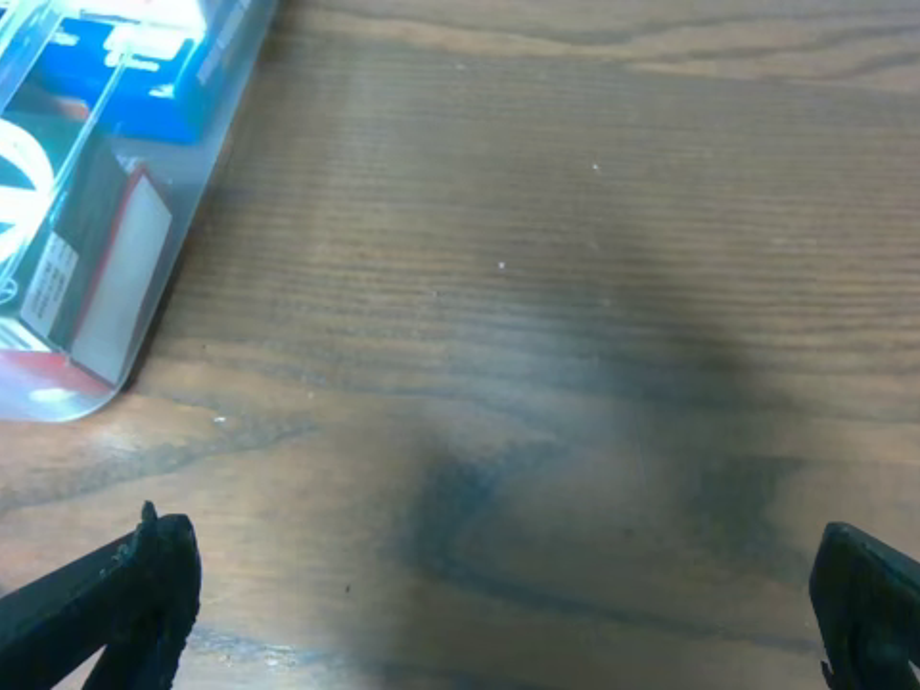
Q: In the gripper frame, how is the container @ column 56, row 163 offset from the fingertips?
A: Left: 120 mm; up: 46 mm; forward: 96 mm.
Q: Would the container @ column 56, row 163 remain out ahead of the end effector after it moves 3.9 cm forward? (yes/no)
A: Yes.
